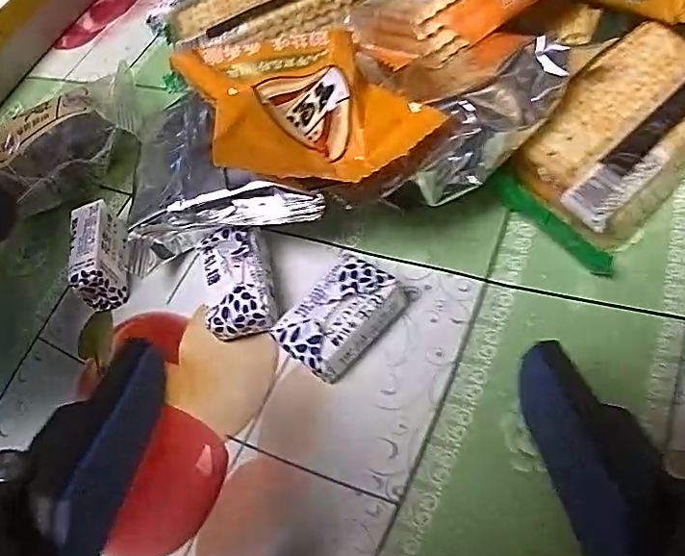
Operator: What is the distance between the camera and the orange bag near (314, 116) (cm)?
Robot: 16.0 centimetres
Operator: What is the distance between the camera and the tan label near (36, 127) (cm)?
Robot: 20.2 centimetres
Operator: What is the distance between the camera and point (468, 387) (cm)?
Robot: 15.4 centimetres
